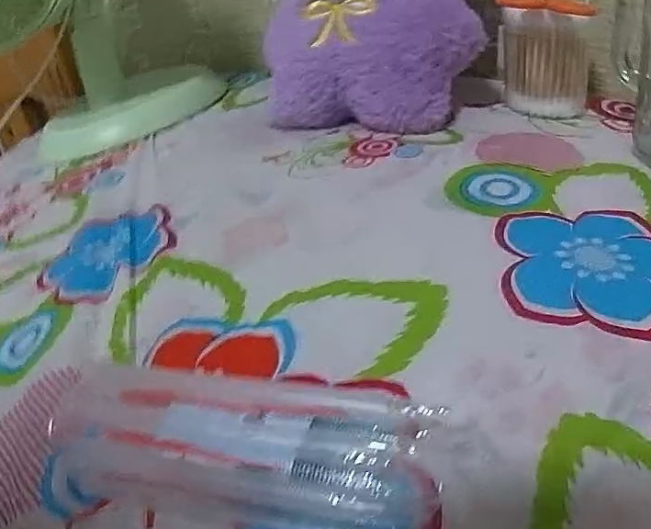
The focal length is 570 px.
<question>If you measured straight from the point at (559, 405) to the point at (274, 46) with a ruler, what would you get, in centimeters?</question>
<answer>approx 28.6 cm</answer>
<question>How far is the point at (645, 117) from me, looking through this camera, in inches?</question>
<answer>10.5 in.</answer>
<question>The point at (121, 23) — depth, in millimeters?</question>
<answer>It's 548 mm away.</answer>
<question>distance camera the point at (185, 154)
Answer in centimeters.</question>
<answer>Roughly 35.9 cm.</answer>
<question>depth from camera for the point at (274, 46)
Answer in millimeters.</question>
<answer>About 345 mm from the camera.</answer>
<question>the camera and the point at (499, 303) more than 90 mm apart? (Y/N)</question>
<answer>Y</answer>
